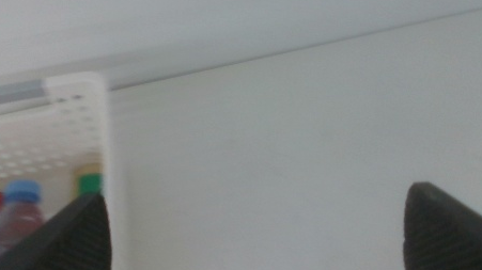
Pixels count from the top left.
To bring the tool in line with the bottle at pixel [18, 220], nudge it left.
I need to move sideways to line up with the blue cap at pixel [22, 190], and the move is 8.0 in to the left.
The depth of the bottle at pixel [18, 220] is 17.0 in.
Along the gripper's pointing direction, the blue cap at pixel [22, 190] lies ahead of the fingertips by 11.3 in.
